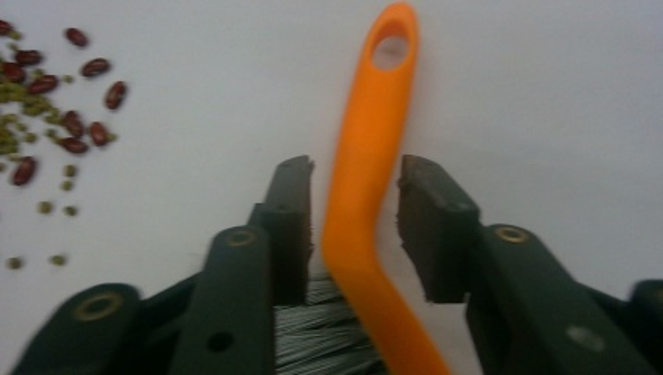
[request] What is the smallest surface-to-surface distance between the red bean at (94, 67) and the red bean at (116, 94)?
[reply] about 1.4 centimeters
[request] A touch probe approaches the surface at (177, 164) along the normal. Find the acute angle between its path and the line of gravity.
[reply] about 0°
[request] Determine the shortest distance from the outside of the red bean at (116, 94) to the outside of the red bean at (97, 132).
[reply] about 0.9 centimeters
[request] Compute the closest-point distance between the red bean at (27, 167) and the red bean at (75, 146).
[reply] about 1.4 centimeters
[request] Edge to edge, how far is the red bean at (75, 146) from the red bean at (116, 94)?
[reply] about 2.0 centimeters
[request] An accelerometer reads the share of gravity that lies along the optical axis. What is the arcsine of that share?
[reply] about 72°
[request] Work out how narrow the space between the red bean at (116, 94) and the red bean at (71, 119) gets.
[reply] about 1.4 centimeters
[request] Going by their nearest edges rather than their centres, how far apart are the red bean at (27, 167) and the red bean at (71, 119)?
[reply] about 2.0 centimeters
